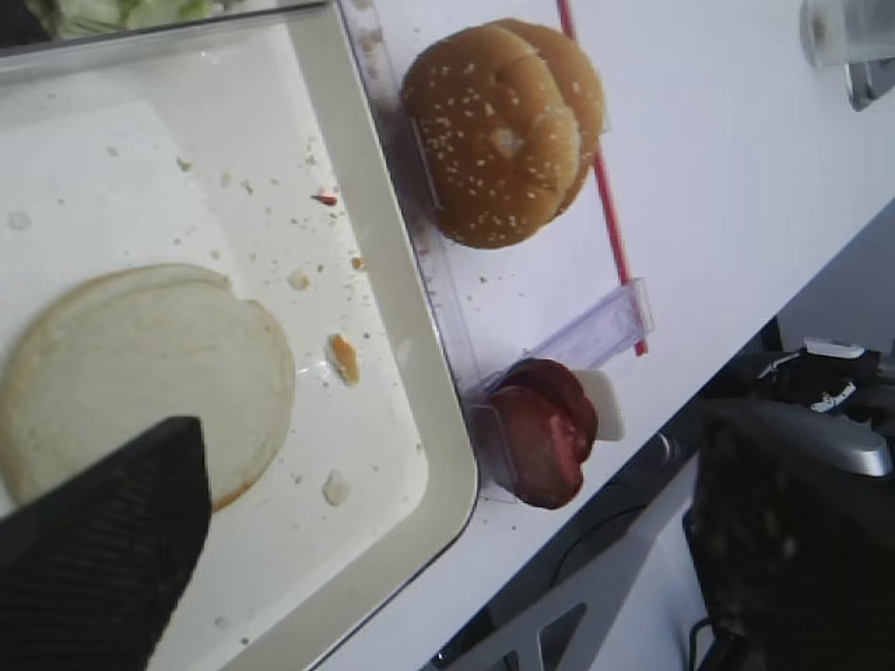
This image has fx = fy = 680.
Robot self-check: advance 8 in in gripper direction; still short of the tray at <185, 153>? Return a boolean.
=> False
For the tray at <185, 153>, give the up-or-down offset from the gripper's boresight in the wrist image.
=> 1.2 in up
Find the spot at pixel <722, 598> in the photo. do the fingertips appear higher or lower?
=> Higher
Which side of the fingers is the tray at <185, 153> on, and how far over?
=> 3.7 in to the left
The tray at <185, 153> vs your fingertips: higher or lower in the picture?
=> Higher
